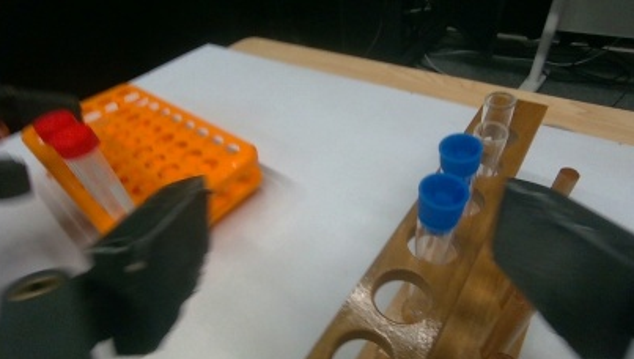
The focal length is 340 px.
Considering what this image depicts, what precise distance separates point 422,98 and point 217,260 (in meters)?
0.28

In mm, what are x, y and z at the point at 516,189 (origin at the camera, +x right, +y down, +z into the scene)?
(46, 2, 79)

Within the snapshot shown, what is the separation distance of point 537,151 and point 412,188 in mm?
122

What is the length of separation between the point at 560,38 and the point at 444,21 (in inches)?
23.02

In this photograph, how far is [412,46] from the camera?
67.53 inches

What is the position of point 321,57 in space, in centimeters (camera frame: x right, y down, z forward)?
(0.8, -19.9, 55.6)

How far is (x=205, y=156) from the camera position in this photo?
27.7cm

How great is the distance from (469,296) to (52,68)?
109.6 centimetres

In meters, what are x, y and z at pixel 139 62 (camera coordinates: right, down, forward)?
(-0.573, -0.378, 1.089)

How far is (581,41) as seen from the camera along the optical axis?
1.69m

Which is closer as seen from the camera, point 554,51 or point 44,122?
point 44,122

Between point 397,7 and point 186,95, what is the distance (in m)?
1.24

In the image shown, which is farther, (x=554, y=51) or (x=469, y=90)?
(x=554, y=51)

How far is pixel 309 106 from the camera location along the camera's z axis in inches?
16.16

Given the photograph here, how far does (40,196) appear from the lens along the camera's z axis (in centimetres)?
34.1

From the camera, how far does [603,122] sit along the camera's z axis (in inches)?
14.04

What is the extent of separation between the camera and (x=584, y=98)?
1.41 meters

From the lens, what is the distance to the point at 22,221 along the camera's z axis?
316 mm

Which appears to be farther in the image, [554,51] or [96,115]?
[554,51]

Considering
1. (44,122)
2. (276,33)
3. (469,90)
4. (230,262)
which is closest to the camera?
(44,122)

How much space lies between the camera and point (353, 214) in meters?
0.28

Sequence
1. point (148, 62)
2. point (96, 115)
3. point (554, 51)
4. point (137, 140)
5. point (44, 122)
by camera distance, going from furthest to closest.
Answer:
1. point (554, 51)
2. point (148, 62)
3. point (96, 115)
4. point (137, 140)
5. point (44, 122)

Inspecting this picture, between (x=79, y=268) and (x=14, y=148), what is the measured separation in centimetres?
26.3
